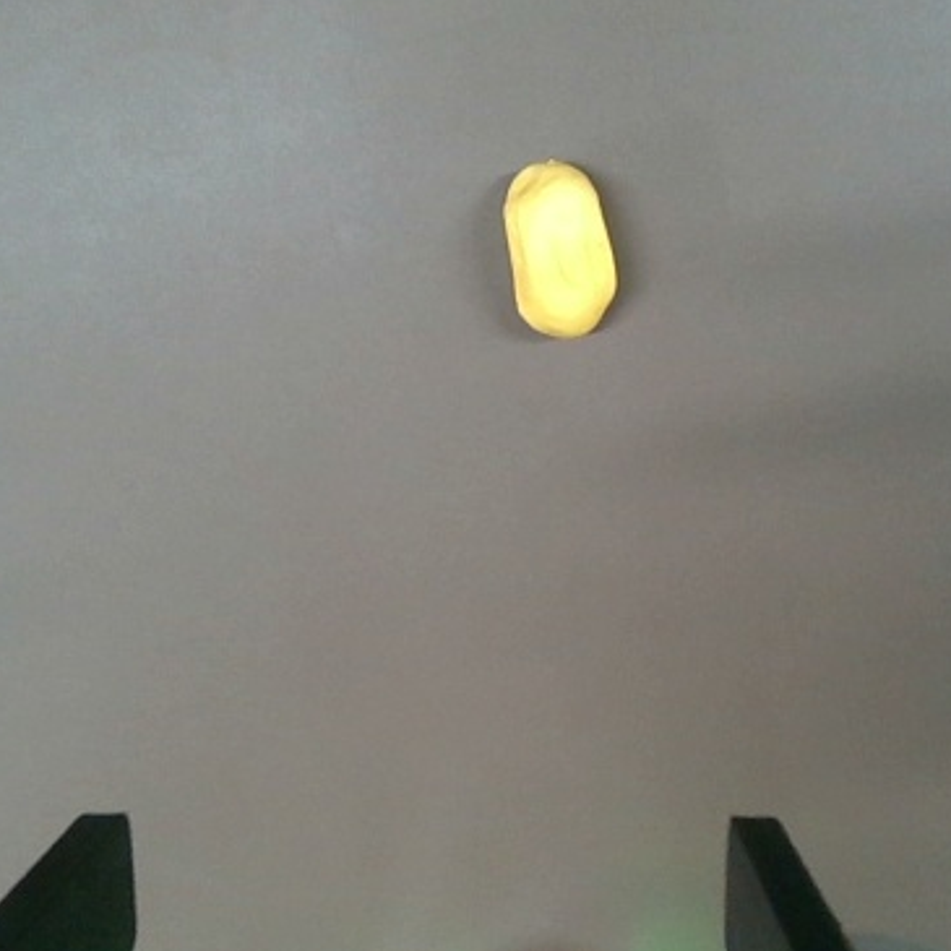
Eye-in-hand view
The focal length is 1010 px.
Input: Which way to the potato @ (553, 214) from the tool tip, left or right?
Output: Right, judging by the image.
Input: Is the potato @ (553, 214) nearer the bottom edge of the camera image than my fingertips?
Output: No.
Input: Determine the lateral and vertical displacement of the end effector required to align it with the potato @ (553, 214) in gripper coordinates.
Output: You'd move 3.8 cm right and 17.3 cm up.
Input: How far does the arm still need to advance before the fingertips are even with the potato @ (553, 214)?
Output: Still 34.9 cm.
